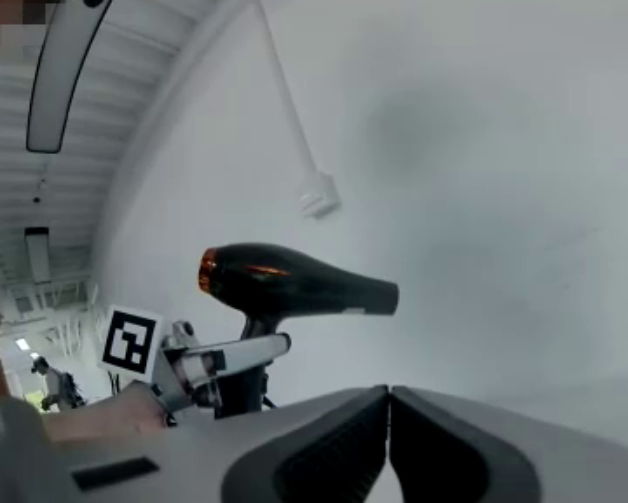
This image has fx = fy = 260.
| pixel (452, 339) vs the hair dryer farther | pixel (452, 339) |
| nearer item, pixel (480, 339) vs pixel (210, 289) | pixel (210, 289) |
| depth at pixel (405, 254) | 21.7 in |
